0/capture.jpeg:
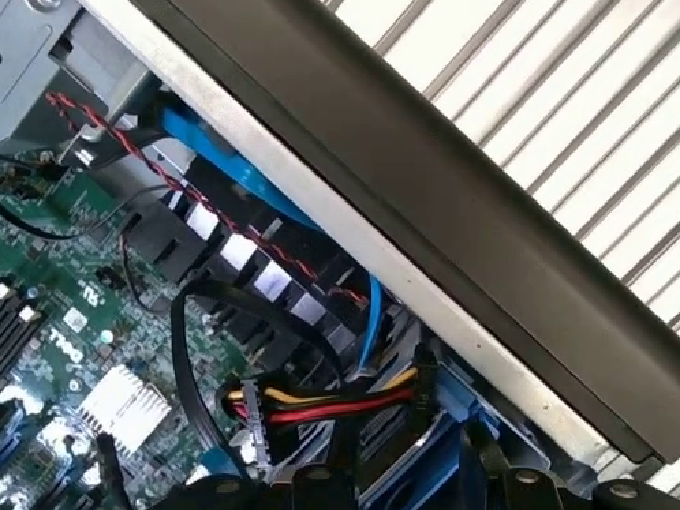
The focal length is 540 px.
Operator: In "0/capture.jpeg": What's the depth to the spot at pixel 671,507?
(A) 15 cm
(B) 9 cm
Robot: B
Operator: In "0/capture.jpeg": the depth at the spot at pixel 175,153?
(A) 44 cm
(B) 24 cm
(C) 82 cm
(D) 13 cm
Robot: B
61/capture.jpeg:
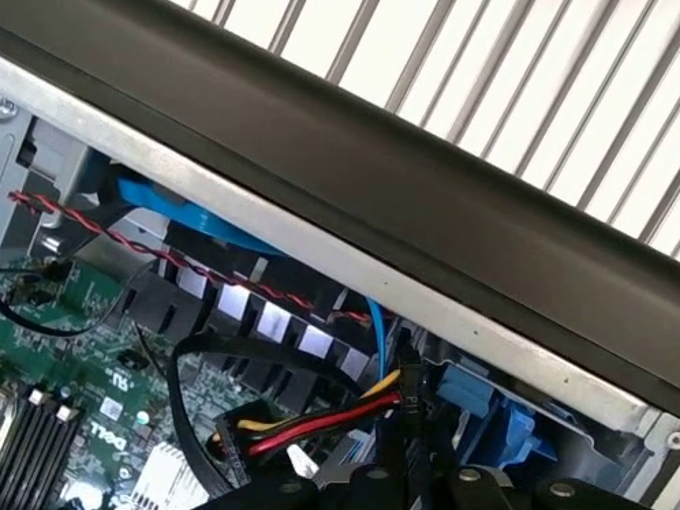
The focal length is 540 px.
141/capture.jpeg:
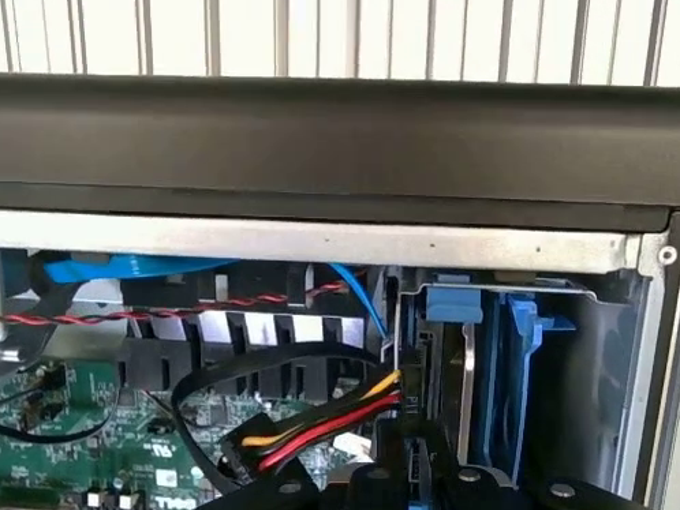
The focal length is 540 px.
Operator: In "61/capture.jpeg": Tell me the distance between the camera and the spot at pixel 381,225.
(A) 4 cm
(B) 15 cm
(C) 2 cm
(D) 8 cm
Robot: B
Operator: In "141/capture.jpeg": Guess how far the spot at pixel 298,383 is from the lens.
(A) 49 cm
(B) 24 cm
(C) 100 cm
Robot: B
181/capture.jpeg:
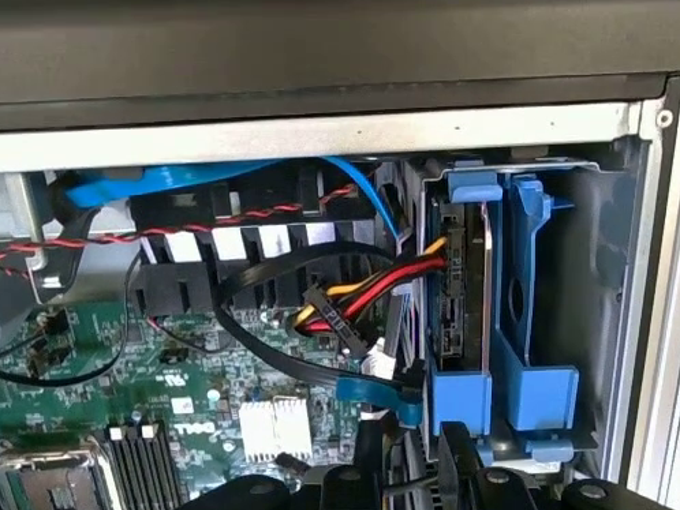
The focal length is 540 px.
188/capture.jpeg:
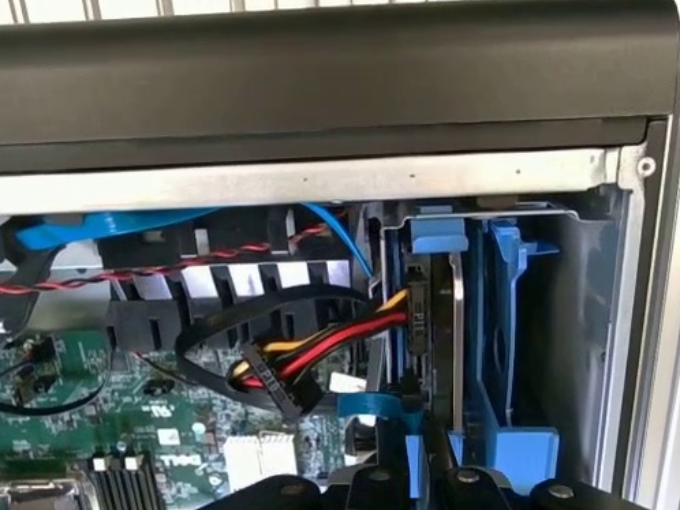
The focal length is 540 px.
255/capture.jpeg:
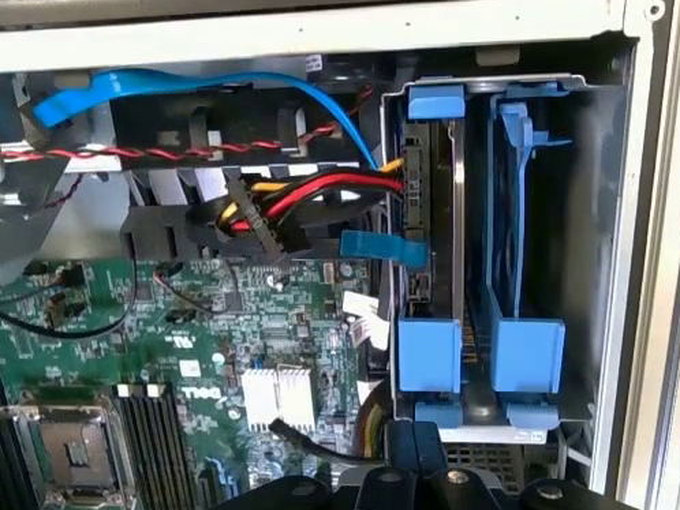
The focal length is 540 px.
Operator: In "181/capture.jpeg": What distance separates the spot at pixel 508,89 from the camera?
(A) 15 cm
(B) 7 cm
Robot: A
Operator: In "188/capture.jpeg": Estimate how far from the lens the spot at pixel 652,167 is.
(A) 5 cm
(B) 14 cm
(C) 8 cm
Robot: B
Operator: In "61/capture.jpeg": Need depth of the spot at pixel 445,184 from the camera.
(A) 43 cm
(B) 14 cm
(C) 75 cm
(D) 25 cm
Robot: B
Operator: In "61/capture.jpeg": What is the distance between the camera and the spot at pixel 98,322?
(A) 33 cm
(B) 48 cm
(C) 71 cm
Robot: A
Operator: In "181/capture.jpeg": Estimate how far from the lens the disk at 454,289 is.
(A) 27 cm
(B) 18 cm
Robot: B
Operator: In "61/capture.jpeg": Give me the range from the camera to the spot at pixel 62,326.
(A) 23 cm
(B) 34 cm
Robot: B
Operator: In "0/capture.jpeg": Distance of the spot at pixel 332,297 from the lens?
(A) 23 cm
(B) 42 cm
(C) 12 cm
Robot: A
